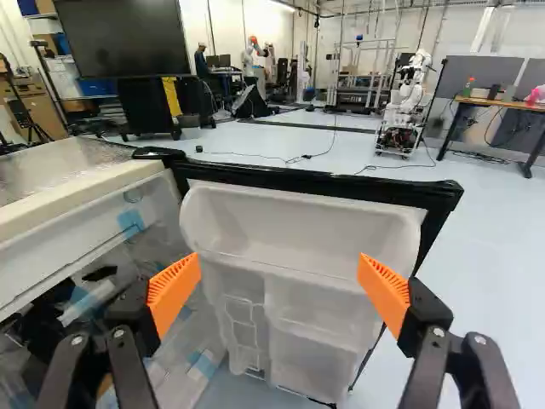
what is distance of the spot at (405, 262) to the camera
Options: 10.7 in | 49.6 in | 23.0 in
-> 10.7 in
what is distance of the spot at (367, 288) to the camera
Options: 1.3 in | 3.8 in | 2.2 in | 6.5 in
-> 6.5 in
what is distance of the spot at (325, 261) to the camera
Options: 14.4 in | 5.1 in | 7.2 in | 10.2 in
-> 14.4 in
